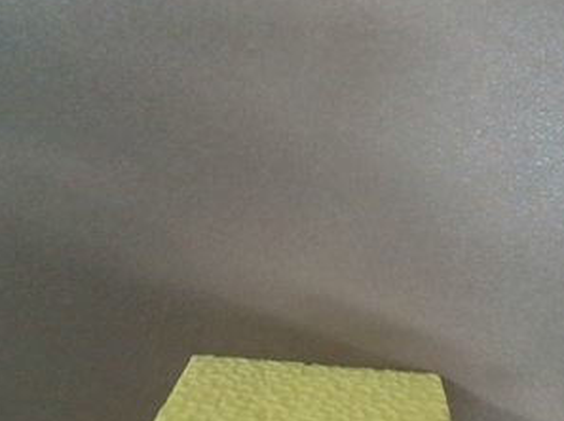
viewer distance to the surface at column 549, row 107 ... 159 mm
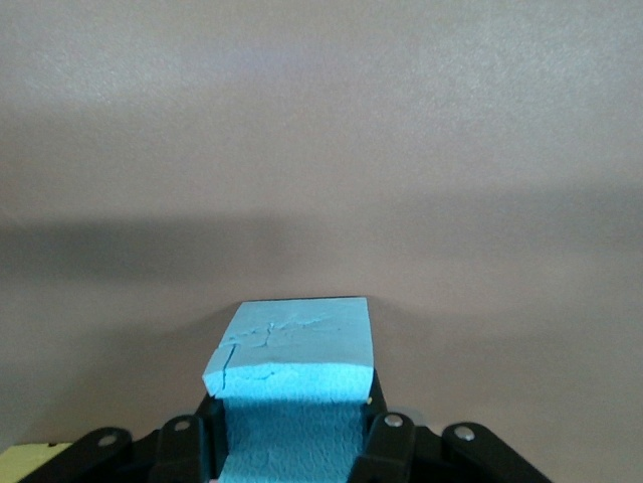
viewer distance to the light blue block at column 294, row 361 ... 126 mm
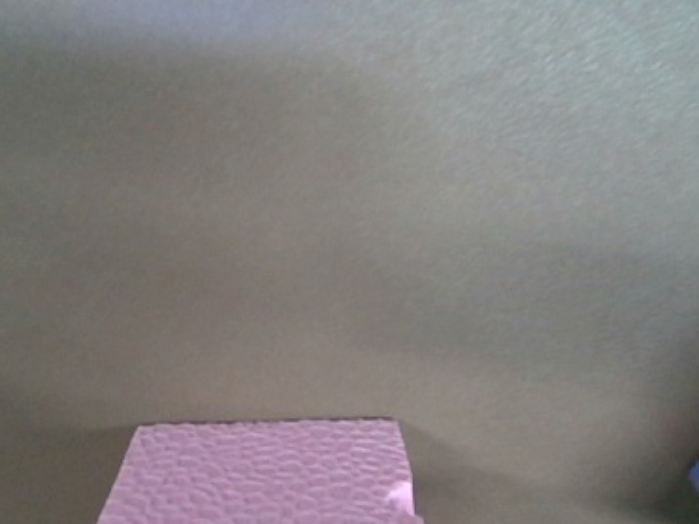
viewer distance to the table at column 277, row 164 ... 147 mm
